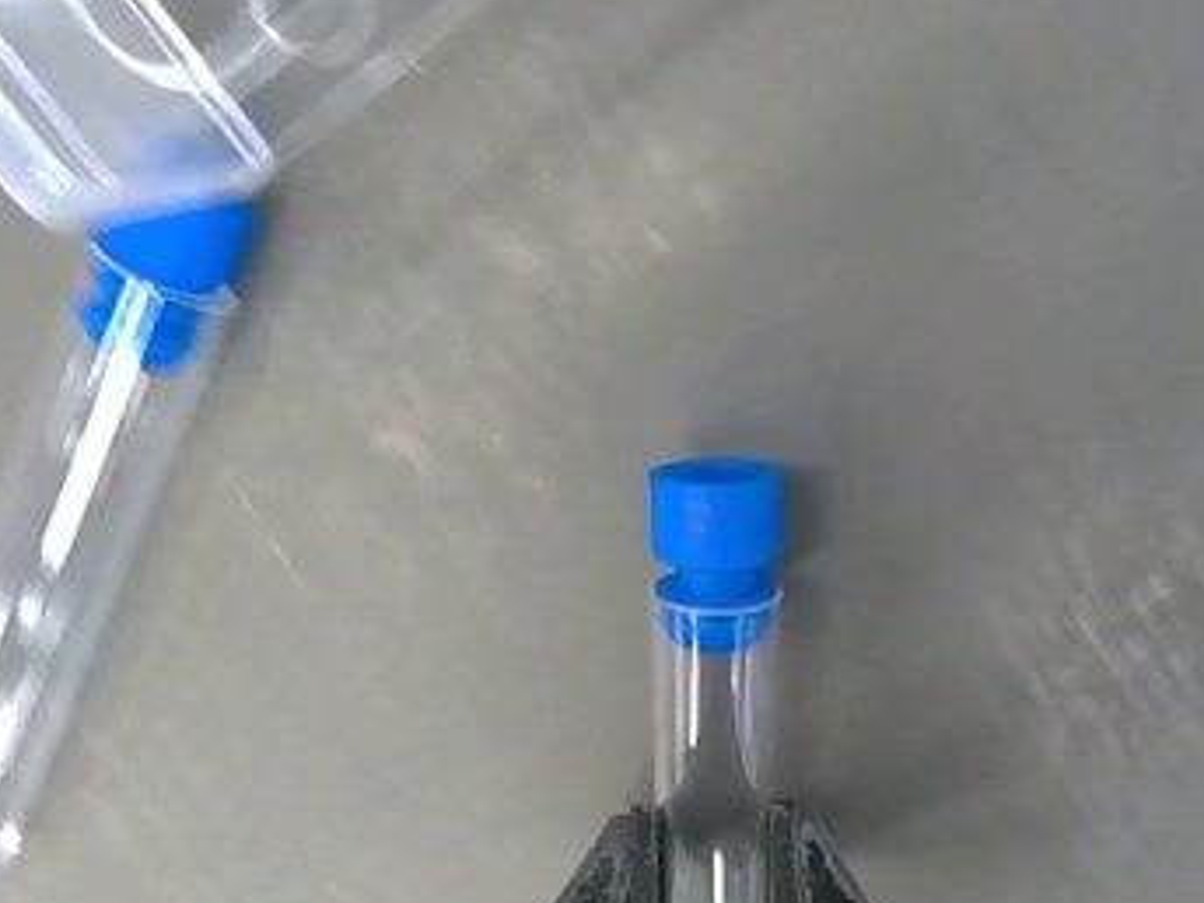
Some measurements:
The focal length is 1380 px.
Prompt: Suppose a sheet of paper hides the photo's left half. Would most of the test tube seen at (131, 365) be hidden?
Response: yes

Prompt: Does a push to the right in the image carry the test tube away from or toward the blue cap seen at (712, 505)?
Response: toward

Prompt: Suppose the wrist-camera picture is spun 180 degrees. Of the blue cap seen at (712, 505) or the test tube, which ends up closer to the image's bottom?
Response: the test tube

